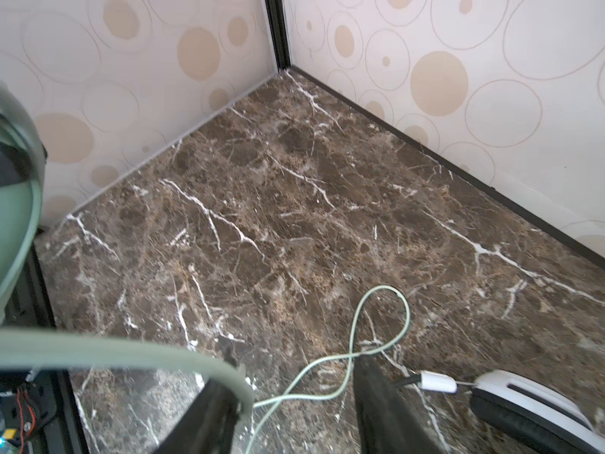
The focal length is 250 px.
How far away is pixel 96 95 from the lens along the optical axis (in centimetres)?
50.1

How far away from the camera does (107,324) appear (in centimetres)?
42.1

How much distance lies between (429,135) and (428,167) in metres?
0.075

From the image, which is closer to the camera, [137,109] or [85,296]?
[85,296]

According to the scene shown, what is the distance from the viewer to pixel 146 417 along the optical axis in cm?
35.6

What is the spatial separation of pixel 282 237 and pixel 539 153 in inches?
16.55

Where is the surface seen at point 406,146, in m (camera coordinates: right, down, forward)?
(0.210, -0.154, 0.520)

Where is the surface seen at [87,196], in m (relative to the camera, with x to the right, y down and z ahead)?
(-0.520, -0.070, 0.600)

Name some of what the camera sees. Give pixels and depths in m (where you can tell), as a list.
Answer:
- pale cable [366, 349]
- white-and-black headphones [531, 401]: 0.249 m

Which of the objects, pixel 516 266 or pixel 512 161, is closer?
pixel 516 266

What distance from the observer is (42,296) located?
0.458 meters

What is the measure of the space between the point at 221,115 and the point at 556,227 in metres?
0.703

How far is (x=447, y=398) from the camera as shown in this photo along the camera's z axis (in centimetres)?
33.1

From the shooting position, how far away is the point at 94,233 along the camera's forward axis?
0.507 meters

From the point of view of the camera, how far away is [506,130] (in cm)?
41.2

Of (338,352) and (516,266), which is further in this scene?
(516,266)

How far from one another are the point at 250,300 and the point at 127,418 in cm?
22.3

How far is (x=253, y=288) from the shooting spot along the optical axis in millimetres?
422
